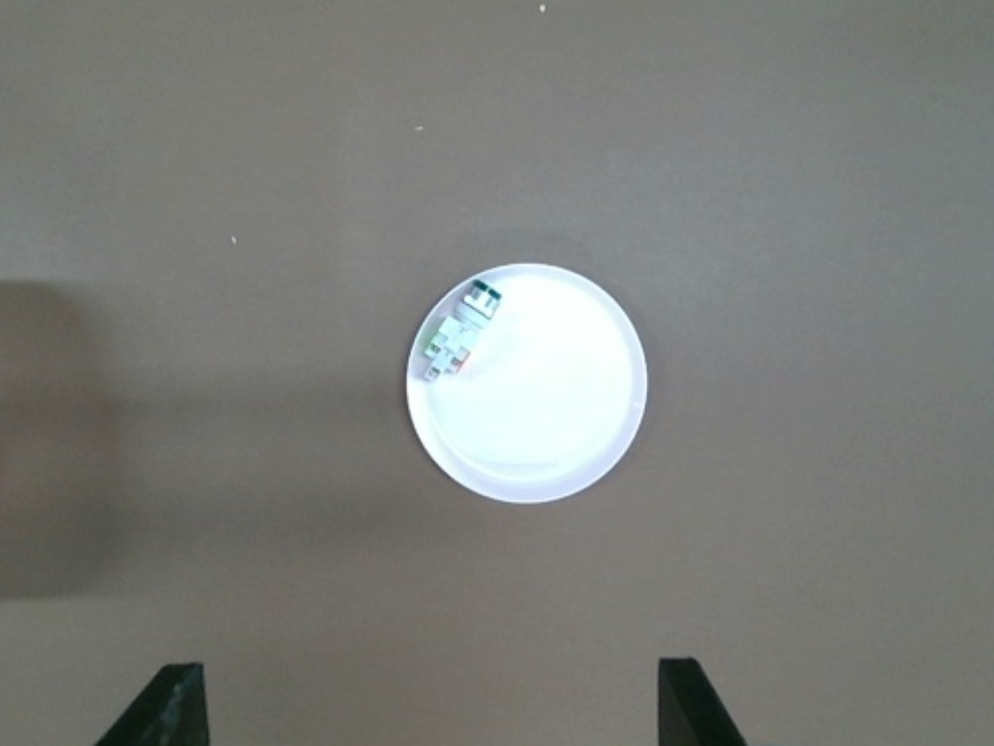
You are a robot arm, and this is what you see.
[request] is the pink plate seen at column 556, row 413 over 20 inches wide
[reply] no
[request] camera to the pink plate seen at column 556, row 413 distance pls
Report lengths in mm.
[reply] 605 millimetres
